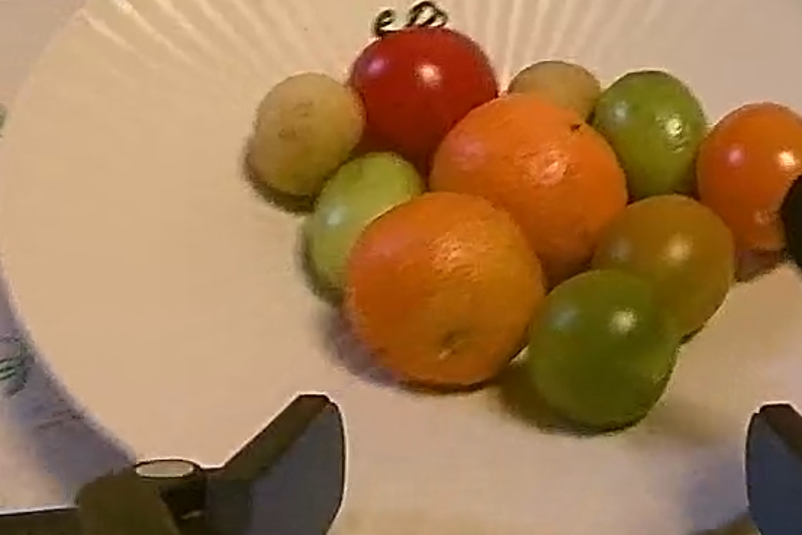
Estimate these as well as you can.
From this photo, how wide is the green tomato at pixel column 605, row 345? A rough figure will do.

The breadth of the green tomato at pixel column 605, row 345 is about 1 inch.

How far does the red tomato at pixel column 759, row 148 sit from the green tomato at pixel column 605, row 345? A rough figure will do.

The direct distance between the green tomato at pixel column 605, row 345 and the red tomato at pixel column 759, row 148 works out to 2 inches.

